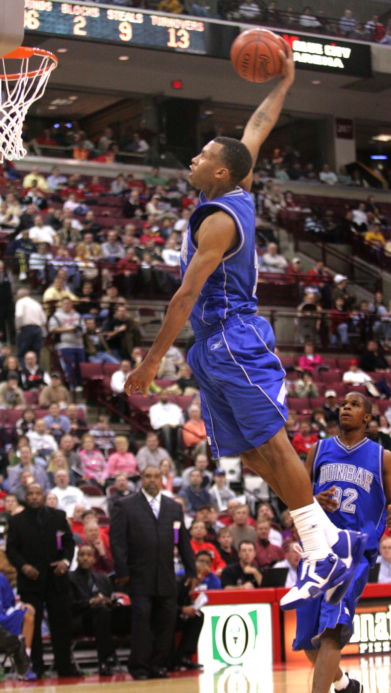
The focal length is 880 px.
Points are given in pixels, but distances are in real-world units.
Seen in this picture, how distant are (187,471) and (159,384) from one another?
2.62m

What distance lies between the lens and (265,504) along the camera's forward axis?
10297 millimetres

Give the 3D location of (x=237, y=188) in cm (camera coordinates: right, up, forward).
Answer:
(19, 71, 396)

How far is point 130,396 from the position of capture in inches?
512

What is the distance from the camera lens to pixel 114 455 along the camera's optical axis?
35.9 ft

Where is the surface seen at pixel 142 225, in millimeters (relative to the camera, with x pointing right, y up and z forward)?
(-1059, 2406, 17516)

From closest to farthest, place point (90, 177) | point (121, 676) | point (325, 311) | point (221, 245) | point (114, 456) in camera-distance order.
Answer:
point (221, 245)
point (121, 676)
point (114, 456)
point (325, 311)
point (90, 177)

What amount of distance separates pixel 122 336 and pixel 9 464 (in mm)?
3566

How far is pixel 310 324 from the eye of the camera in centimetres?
1677

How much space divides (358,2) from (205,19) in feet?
23.0

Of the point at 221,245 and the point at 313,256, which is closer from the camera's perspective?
the point at 221,245

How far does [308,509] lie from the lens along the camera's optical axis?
3799 mm

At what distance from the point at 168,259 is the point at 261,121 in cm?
1144

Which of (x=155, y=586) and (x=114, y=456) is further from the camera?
(x=114, y=456)

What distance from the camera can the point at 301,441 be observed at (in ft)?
38.9

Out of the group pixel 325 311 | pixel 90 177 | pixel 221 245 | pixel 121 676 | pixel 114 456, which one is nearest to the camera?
pixel 221 245

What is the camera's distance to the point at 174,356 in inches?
544

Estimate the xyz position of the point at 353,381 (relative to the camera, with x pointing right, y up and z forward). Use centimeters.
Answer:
(267, -59, 1491)

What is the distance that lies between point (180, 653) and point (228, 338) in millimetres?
4979

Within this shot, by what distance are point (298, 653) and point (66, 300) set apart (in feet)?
21.6

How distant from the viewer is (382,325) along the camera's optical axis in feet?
57.3

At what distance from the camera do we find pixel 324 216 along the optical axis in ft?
71.2
